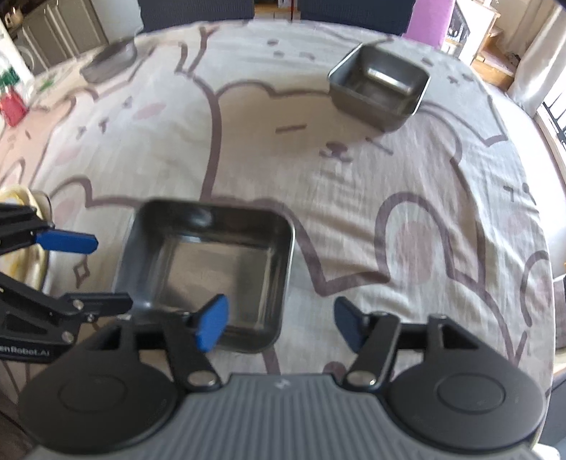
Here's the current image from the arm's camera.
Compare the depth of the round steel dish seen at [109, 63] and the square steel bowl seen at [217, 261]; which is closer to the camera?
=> The square steel bowl
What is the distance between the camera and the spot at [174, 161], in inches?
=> 11.0 in
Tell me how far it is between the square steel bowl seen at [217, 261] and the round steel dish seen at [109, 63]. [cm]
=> 41.9 cm
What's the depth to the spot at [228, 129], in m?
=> 0.295 m
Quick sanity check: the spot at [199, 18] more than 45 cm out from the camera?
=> Yes
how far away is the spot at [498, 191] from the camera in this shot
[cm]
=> 26.5 cm
